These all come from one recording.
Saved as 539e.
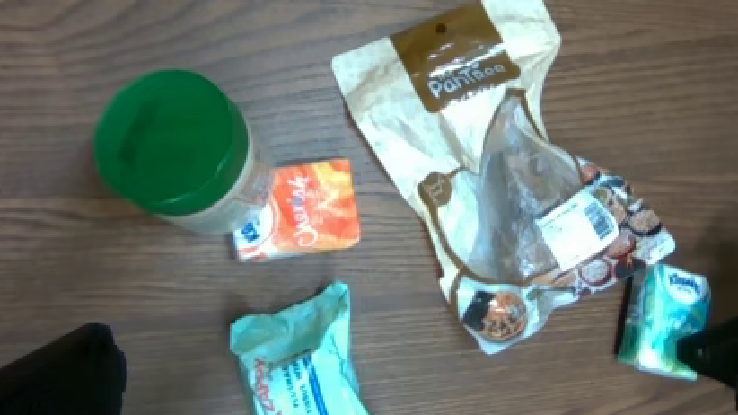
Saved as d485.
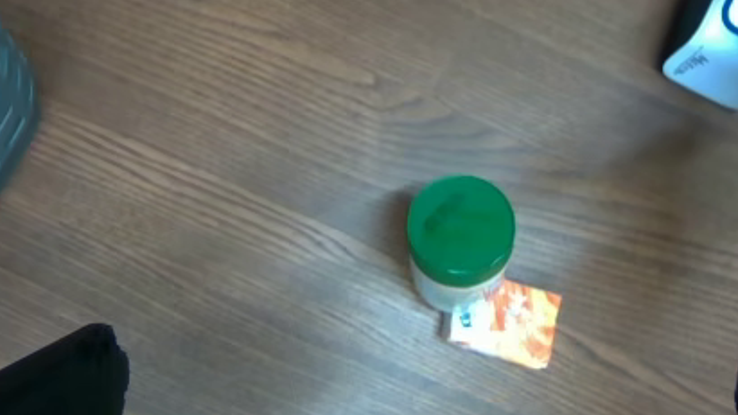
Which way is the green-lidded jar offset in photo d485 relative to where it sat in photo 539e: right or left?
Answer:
Right.
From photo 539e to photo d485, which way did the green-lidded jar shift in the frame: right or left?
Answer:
Right.
